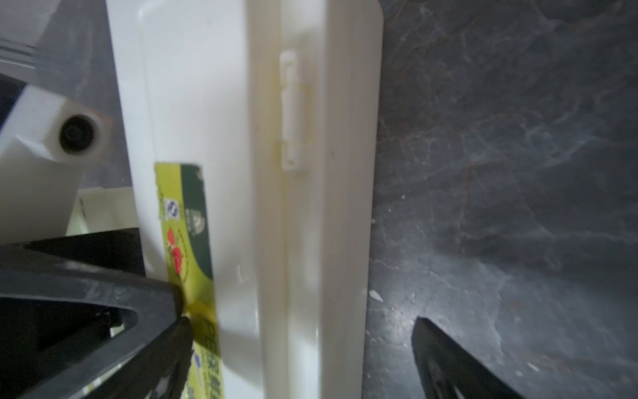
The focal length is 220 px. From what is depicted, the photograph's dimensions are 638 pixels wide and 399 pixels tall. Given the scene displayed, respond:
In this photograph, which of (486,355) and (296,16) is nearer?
(296,16)

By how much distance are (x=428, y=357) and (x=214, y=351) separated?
84 mm

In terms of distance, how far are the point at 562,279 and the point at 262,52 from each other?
0.145 m

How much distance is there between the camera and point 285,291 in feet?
0.270

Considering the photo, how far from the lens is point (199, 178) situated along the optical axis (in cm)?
7.9

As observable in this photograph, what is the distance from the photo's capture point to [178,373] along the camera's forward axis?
0.274ft

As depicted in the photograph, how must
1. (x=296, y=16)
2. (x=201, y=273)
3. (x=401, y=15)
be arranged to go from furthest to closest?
(x=401, y=15) → (x=201, y=273) → (x=296, y=16)

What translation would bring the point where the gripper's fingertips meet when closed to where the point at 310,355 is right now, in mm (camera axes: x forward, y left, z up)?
(-11, 1, -4)

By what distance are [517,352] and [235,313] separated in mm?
134

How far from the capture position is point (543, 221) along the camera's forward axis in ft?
0.315

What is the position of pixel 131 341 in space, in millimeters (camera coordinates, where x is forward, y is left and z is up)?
(94, 75, -56)

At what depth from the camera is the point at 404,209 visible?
0.411 feet

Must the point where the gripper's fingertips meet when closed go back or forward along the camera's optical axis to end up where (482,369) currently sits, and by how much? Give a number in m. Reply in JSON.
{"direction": "back", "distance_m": 0.030}

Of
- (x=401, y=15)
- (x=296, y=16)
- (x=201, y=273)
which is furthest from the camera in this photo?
(x=401, y=15)

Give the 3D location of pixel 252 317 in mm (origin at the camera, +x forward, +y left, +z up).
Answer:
(78, 20, -38)

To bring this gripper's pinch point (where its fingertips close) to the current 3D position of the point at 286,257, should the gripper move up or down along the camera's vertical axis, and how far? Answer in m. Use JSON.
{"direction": "up", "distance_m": 0.031}

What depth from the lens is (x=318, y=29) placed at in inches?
2.55

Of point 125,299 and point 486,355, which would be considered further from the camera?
point 486,355

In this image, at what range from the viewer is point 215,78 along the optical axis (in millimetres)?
68

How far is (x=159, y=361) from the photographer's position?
0.073 metres

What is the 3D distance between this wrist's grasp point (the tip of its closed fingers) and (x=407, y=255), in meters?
0.067

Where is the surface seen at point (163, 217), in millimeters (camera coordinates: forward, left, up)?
(94, 62, -7)

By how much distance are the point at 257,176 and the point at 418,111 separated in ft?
0.303

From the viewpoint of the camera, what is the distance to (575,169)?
8.9cm

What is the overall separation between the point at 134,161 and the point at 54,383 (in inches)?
3.54

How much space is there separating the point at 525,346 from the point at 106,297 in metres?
0.188
